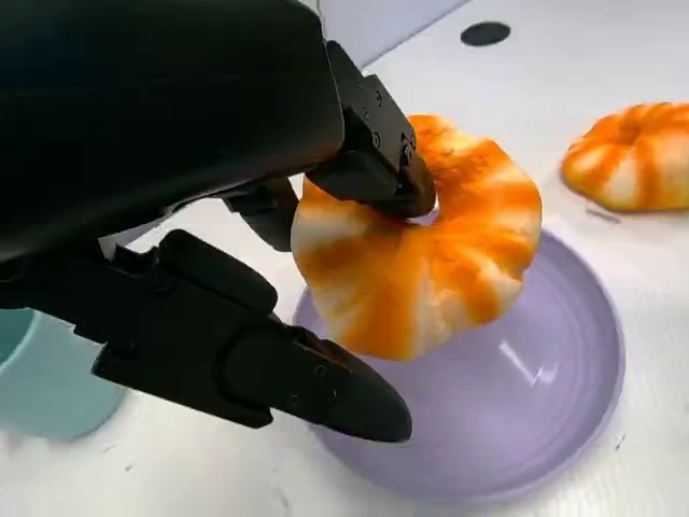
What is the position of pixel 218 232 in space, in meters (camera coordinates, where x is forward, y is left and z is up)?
(0.408, 0.127, 0.027)

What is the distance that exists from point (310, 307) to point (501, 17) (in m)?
0.46

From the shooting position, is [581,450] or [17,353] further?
[17,353]

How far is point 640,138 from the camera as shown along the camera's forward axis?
0.977 ft

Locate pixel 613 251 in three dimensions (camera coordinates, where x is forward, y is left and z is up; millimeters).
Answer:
(296, -185, 6)

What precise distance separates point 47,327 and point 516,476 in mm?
280

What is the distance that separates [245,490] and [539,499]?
169 mm

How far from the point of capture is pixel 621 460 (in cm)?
22.3

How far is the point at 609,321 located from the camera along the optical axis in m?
0.24

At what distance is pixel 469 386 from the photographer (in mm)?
262

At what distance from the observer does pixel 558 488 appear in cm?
22.2

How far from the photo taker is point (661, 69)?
396mm

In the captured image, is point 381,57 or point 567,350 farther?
point 381,57

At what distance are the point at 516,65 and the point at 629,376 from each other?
0.35 m

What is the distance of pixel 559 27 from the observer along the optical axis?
0.48 meters

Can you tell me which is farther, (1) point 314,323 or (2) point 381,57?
(2) point 381,57

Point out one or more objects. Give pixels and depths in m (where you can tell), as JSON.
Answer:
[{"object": "teal container", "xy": [43, 389], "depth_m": 0.259}, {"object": "orange-and-white ring-shaped bread", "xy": [452, 270]}, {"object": "black disc", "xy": [484, 32], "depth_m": 0.509}, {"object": "lilac plate", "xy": [538, 421], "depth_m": 0.239}]

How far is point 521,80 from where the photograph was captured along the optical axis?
438 millimetres
